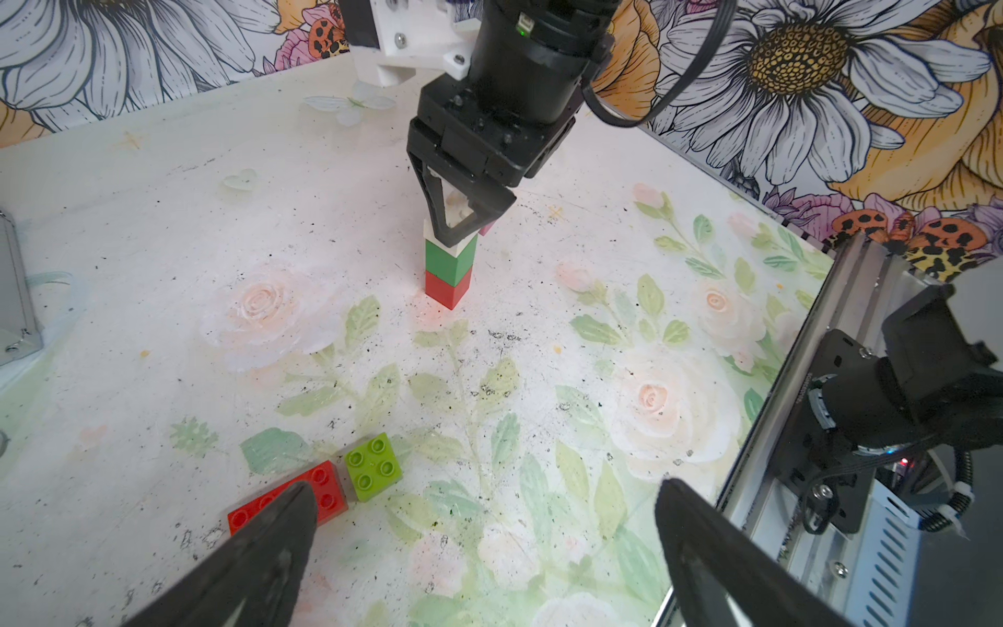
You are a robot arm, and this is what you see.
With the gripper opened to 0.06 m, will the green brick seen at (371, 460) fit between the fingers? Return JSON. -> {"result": true}
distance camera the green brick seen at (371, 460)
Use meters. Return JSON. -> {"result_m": 0.244}
